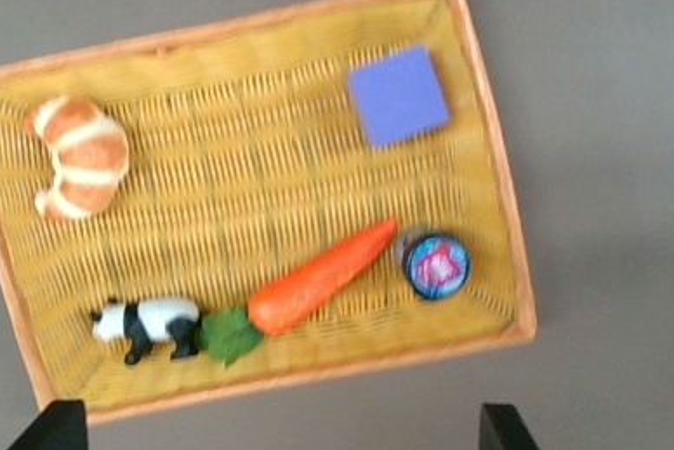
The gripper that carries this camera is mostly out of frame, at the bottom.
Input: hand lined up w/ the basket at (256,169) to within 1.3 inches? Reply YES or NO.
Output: NO
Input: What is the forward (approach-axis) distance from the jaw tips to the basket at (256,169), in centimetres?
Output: 40.8 centimetres
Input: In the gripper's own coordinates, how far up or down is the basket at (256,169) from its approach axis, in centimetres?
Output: up: 4.4 centimetres
